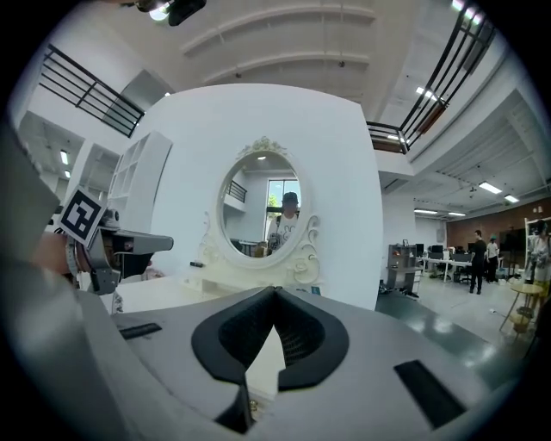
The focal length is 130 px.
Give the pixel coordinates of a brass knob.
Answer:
[252, 406]

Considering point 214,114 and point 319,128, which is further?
point 214,114

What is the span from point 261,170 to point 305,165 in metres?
0.239

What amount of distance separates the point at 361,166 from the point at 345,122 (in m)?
0.327

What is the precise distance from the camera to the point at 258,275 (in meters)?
0.576

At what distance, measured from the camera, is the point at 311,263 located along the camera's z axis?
0.528m

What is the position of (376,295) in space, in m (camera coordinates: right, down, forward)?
(0.485, 0.366, 0.476)

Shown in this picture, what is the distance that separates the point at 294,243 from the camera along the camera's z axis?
547 mm

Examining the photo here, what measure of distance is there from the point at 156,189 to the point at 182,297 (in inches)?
39.75

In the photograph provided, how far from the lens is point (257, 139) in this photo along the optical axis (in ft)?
2.176

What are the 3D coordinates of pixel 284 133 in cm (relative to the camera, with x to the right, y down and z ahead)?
(5.3, -51.2, 68.3)

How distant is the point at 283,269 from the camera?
0.554 metres

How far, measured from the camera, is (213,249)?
65.0cm

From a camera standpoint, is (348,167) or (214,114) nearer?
(348,167)

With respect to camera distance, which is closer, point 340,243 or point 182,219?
point 340,243

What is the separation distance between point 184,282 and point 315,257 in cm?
63.3

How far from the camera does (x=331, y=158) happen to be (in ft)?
2.015

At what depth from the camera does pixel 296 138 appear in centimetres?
66.5
